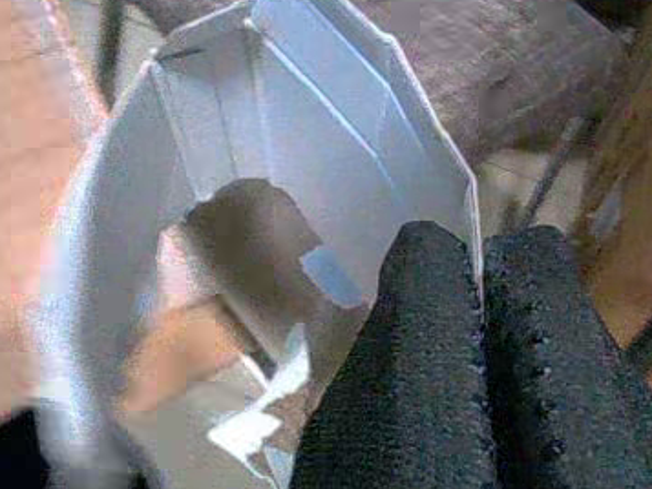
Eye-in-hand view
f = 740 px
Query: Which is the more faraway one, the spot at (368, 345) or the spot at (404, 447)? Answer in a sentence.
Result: That would be the spot at (368, 345).
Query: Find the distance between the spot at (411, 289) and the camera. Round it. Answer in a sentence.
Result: Its depth is about 8cm.
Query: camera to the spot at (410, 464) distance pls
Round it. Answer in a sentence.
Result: Its depth is about 6cm.
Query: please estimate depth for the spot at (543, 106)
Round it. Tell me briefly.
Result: Somewhere near 69cm.
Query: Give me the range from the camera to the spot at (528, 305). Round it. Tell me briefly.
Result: Roughly 7cm from the viewpoint.
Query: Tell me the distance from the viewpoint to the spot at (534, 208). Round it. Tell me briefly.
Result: Close to 96cm.
